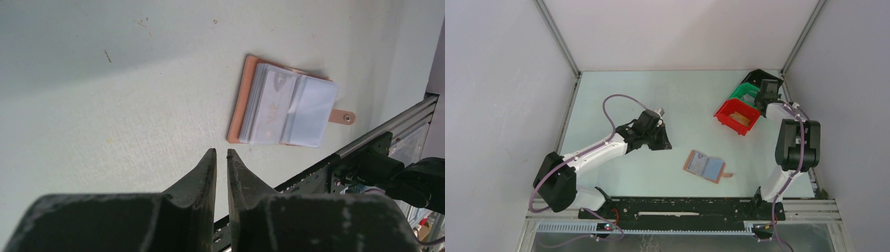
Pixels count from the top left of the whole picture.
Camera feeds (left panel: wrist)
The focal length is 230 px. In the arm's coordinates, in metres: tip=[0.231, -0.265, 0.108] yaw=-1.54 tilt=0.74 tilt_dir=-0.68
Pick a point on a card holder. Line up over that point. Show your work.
Card holder: at (286, 107)
Spot straight below the gripper: (172, 116)
Offset right in the picture ≈ 0.146 m
Offset up in the picture ≈ -0.008 m (measured parallel to the ground, though from here the point appears above the landing spot)
Picture right, in the arm's axes = (cos(yaw), sin(yaw)) = (cos(-1.54), sin(-1.54)) = (0.031, -1.000)
Picture up, in the arm's axes = (-sin(yaw), cos(yaw)) = (1.000, 0.031)
Move = offset right × picture right + offset up × picture up = 0.146 × (0.031, -1.000) + (-0.008) × (1.000, 0.031) = (-0.003, -0.146) m
New position = tip + move = (0.231, -0.265) + (-0.003, -0.146) = (0.228, -0.411) m
Distance to move = √((-0.003)² + (-0.146)²) = 0.146 m
Lined up already (within 0.02 m)? 0.146 ≥ 0.02, so no
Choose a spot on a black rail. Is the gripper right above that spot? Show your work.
Black rail: at (363, 152)
Spot straight below the gripper: (172, 116)
Offset right in the picture ≈ 0.369 m
Offset up in the picture ≈ -0.131 m
Picture right, in the arm's axes = (cos(yaw), sin(yaw)) = (cos(-1.54), sin(-1.54)) = (0.031, -1.000)
Picture up, in the arm's axes = (-sin(yaw), cos(yaw)) = (1.000, 0.031)
Move = offset right × picture right + offset up × picture up = 0.369 × (0.031, -1.000) + (-0.131) × (1.000, 0.031) = (-0.120, -0.373) m
New position = tip + move = (0.231, -0.265) + (-0.120, -0.373) = (0.111, -0.638) m
Distance to move = √((-0.120)² + (-0.373)²) = 0.392 m
Lined up (within 0.02 m)? 0.392 ≥ 0.02, so no
